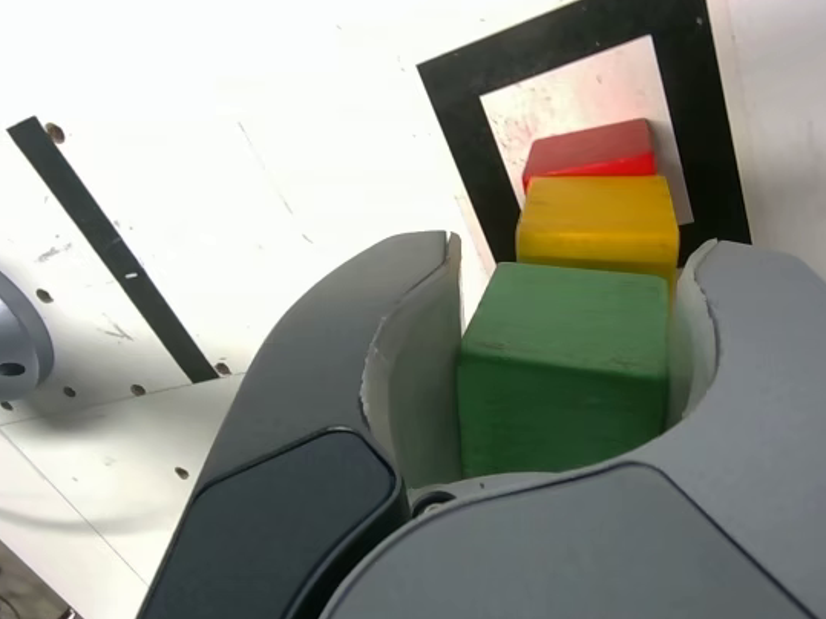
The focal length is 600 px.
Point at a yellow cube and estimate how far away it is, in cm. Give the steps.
Location: (581, 222)
Opposite edges: (525, 209), (678, 232)
Size in the image = √((678 - 525)² + (232 - 209)²) = 155 px
Physical size ≈ 4.1 cm
Distance from the camera = focal length · physical size / size in the image = 600 · 4.1 / 155 = 15.9 cm
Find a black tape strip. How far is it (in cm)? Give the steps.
Location: (57, 173)
Opposite edges: (19, 122), (207, 378)
Size in the image = √((207 - 19)² + (378 - 122)²) = 318 px
Physical size ≈ 14.8 cm
Distance from the camera = focal length · physical size / size in the image = 600 · 14.8 / 318 = 27.9 cm
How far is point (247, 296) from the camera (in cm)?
28.8
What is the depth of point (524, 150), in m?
0.22
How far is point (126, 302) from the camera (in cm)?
30.7
